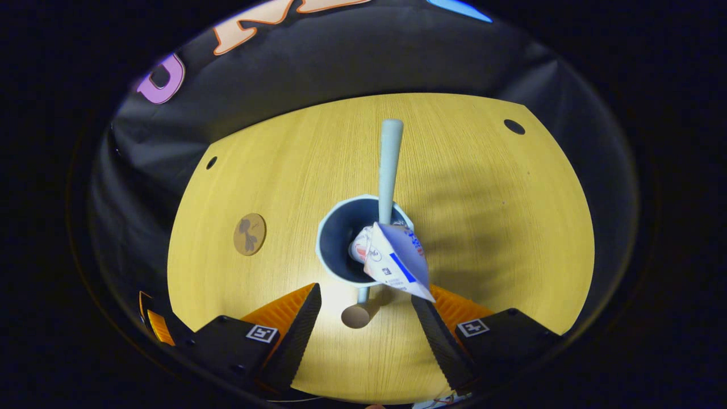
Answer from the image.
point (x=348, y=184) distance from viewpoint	10.7 inches
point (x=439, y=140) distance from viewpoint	10.7 inches
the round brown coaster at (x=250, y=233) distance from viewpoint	10.5 inches
